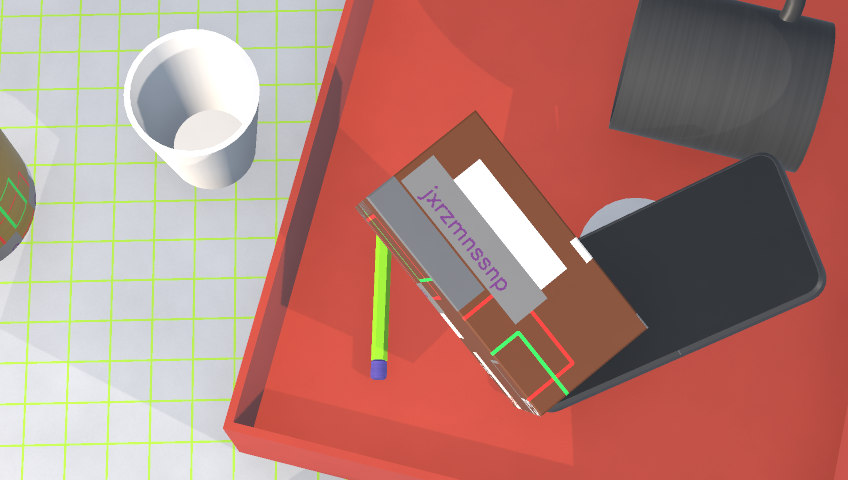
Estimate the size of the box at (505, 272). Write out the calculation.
Real size ≈ 12.5 cm
Endpoints: (415, 159), (589, 376)
Size in the image = √((589 - 415)² + (376 - 159)²) = 278 px
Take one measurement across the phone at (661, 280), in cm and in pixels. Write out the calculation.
Real size ≈ 7.8 cm
Endpoints: (632, 213), (692, 351)
Size in the image = √((692 - 632)² + (351 - 213)²) = 150 px
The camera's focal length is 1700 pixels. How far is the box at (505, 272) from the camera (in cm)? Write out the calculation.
Depth = focal length × real size / size in the image = 1700 × 12.5 / 278 = 76.4 cm
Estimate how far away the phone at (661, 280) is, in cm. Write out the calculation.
Depth = focal length × real size / size in the image = 1700 × 7.8 / 150 = 88.4 cm
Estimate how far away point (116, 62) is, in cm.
92.3
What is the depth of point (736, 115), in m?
0.843
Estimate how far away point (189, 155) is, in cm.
82.0
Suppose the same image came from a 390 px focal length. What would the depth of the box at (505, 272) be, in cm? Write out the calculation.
Depth = focal length × real size / size in the image = 390 × 12.5 / 278 = 17.5 cm
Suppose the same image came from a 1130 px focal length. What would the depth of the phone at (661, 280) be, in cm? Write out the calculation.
Depth = focal length × real size / size in the image = 1130 × 7.8 / 150 = 58.8 cm
